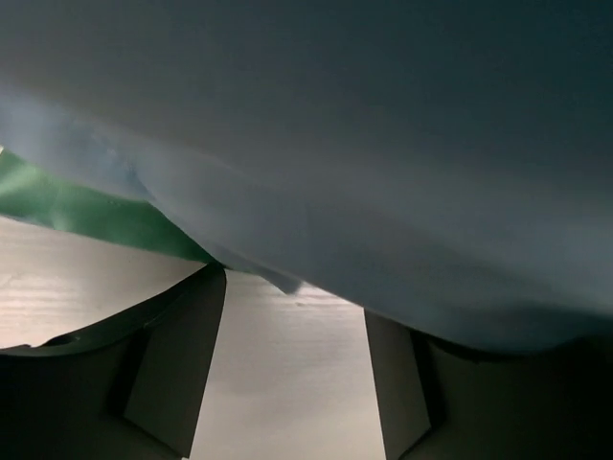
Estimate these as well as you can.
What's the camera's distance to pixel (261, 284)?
16.2 centimetres
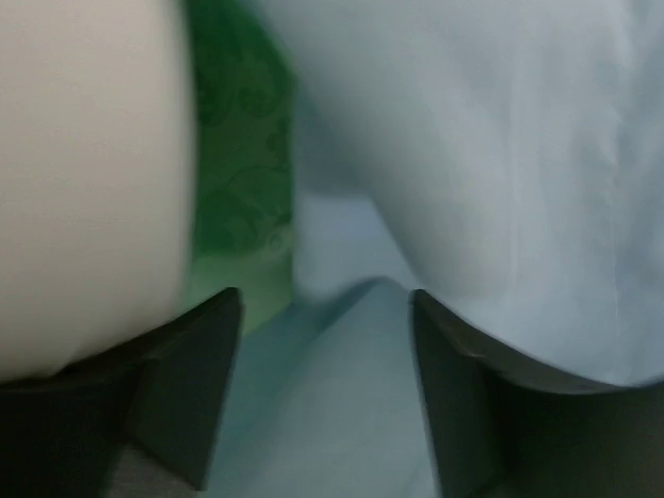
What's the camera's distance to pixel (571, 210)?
18.2 centimetres
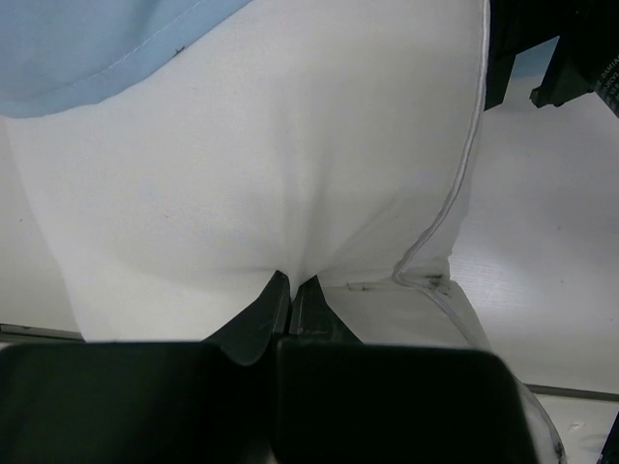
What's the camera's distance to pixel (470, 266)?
41.3 centimetres
